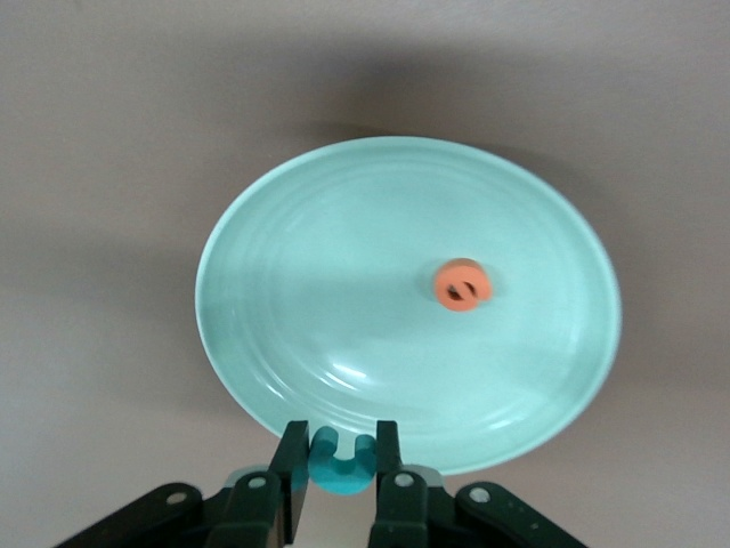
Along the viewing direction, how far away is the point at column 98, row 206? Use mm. 216 mm from the camera.
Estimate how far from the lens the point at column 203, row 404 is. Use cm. Maybe 28.5 cm.
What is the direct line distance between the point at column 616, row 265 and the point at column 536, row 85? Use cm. Straight line: 9.3 cm.
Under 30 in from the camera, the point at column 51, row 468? Yes.
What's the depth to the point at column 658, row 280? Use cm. The camera is 20.8 cm from the point at column 658, row 280.
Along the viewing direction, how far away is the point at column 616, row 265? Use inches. About 8.1 in from the camera.
